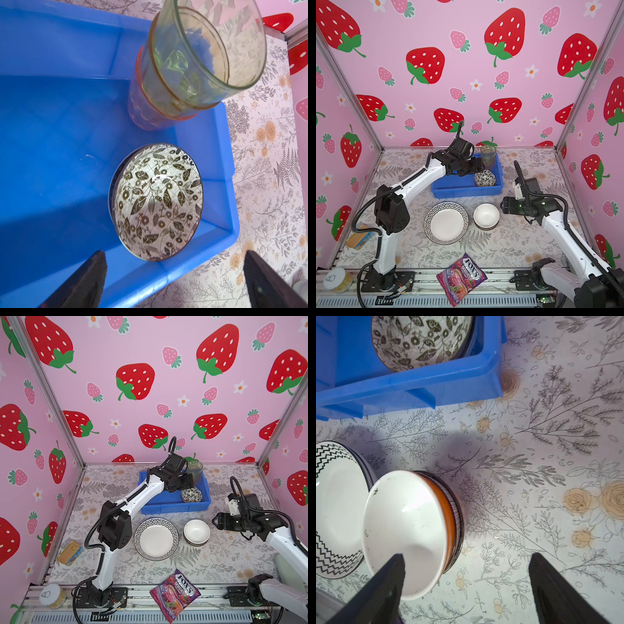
Looking at the image, how far left or right of the fingertips is the blue bin near (17, 227)?
A: right: 17.1 cm
B: left: 17.1 cm
Answer: B: left: 17.1 cm
Does the end effector need a leftward or rightward shift to align with the patterned bowl near (159, 178)?
A: left
B: right
Answer: A: left
if the hand moves 7.9 cm straight ahead, does it still fall short of the patterned bowl near (159, 178)
A: No
B: Yes
Answer: B: Yes
